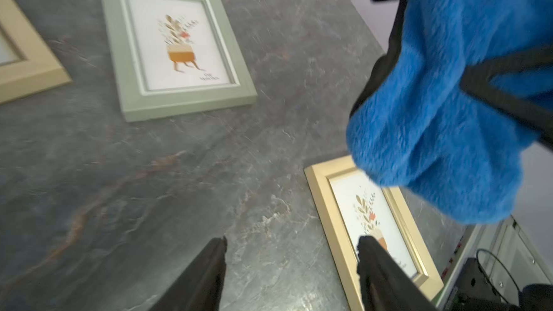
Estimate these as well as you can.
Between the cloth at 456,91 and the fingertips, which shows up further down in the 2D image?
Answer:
the fingertips
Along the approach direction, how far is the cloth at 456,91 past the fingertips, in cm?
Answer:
6.4
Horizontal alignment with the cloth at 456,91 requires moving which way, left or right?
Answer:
right
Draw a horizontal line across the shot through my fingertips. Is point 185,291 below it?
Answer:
yes
